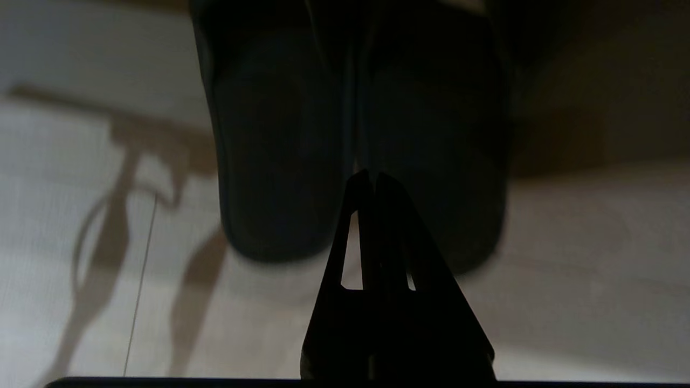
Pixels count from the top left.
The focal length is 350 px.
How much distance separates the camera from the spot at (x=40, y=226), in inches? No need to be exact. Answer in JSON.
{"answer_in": 11}
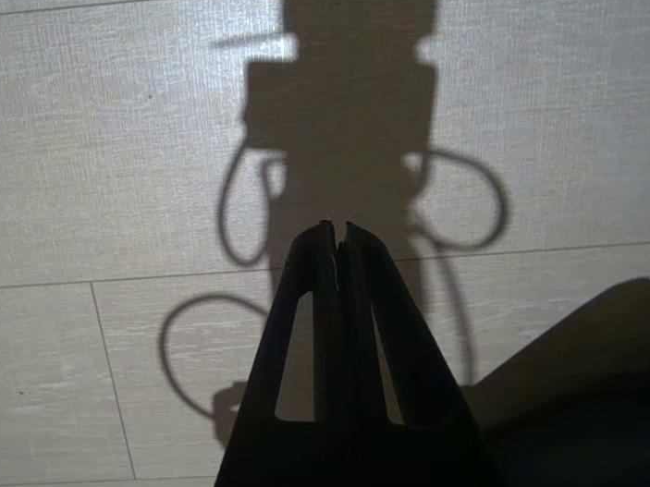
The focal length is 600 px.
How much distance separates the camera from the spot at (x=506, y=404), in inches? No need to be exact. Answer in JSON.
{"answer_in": 20}
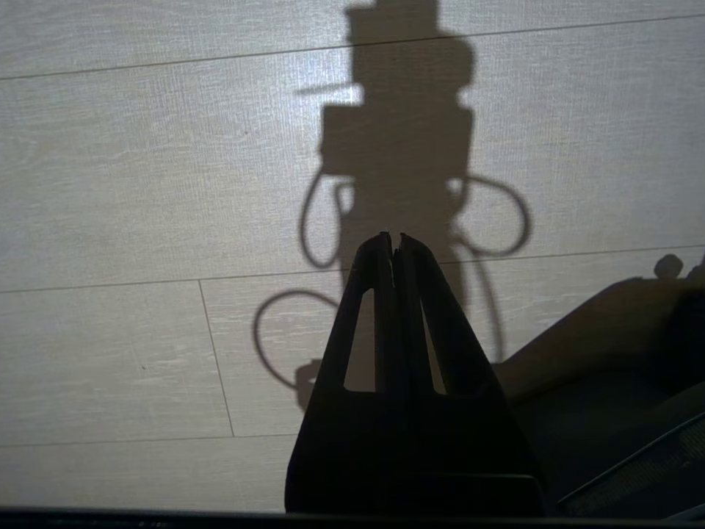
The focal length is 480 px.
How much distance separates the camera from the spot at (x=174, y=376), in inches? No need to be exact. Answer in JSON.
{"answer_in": 20}
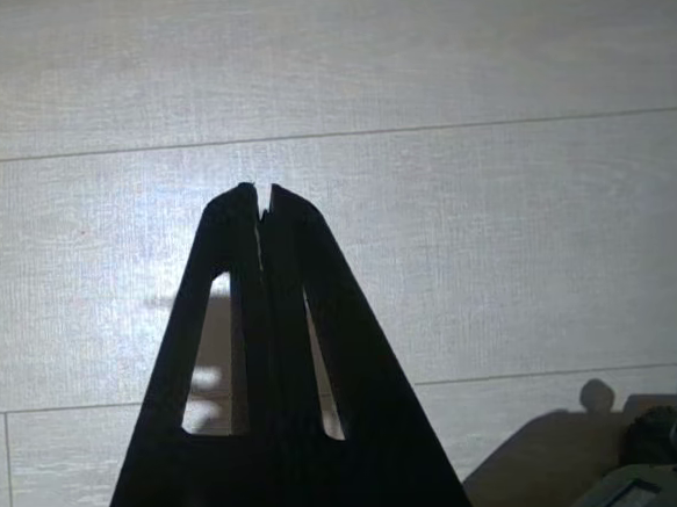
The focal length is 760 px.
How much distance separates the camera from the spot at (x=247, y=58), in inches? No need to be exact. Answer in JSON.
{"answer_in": 23}
